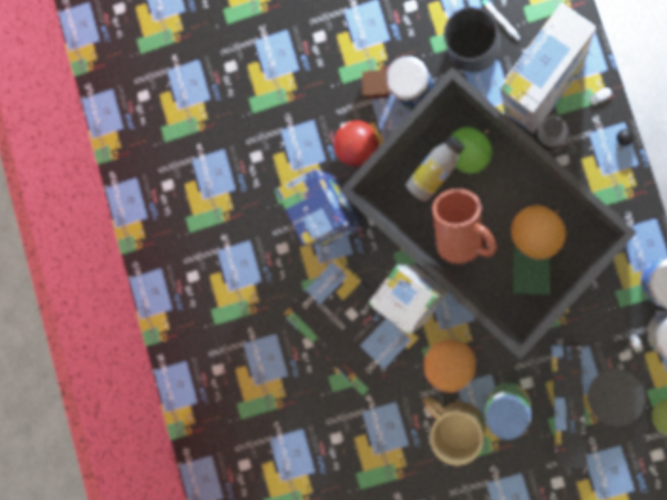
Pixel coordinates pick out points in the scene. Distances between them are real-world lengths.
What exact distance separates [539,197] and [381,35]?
1.276 ft

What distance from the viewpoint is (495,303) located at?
1.37 m

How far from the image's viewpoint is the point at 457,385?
1319 mm

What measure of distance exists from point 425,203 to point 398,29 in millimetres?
304

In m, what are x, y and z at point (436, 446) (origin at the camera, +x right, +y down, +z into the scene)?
(0.163, 0.308, 1.319)

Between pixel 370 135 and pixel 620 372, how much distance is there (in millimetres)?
561

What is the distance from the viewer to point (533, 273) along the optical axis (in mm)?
1314

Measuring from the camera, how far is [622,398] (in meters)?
1.32

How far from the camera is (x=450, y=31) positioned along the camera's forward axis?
4.415ft

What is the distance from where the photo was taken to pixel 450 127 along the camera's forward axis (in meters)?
1.39

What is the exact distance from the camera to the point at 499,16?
4.461ft

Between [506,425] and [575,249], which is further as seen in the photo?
[575,249]

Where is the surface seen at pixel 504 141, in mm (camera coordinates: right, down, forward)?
(285, -182, 1363)

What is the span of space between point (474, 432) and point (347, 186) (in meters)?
0.46

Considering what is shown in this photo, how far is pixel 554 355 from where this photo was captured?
1314mm
